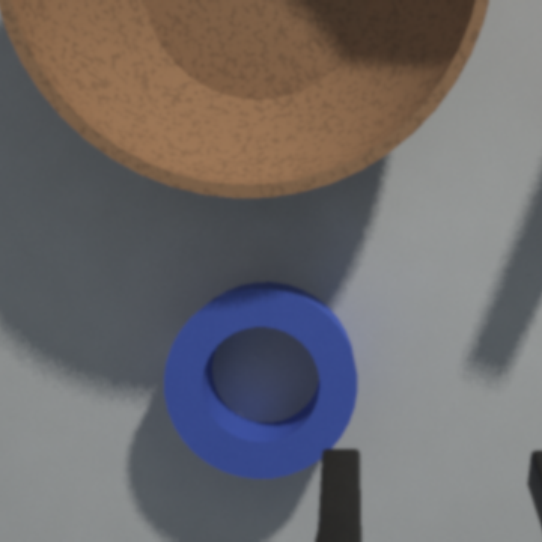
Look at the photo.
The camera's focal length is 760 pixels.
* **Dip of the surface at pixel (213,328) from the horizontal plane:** 0 deg
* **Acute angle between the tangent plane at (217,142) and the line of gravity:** 45 deg
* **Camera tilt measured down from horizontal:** 84 deg
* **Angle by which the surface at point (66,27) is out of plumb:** 36 deg
